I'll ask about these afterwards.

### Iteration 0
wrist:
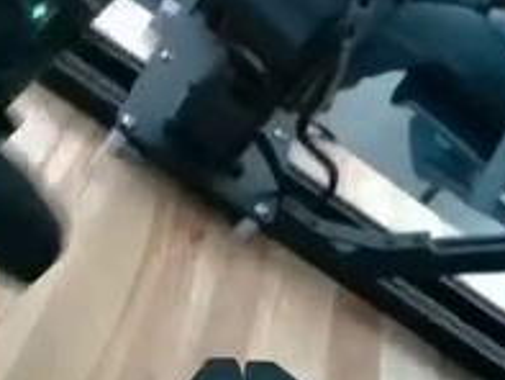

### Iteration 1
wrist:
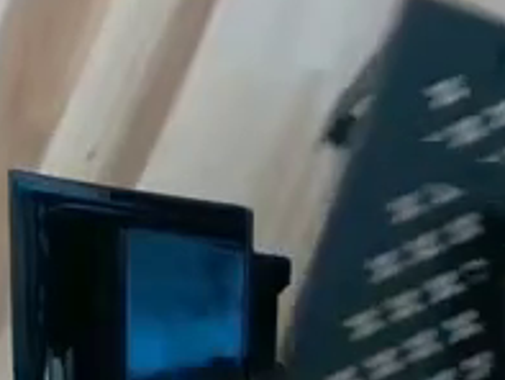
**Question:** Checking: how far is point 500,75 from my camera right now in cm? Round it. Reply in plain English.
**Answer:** Measured from the camera, point 500,75 is 23 centimeters away.

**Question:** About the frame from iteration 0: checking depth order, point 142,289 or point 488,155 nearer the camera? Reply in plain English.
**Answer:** Looking at point 142,289 and point 488,155, what sits nearer the lens is point 142,289.

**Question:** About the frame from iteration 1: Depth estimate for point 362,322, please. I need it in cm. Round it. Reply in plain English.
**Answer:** From where the picture was taken, point 362,322 is about 22 centimeters away.

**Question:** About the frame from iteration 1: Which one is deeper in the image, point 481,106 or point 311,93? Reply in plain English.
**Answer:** In terms of distance to the camera, between point 311,93 and point 481,106 the larger belongs to point 311,93.

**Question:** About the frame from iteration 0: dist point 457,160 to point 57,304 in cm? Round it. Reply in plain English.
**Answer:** As the crow flies, point 457,160 to point 57,304 is 175 centimeters.

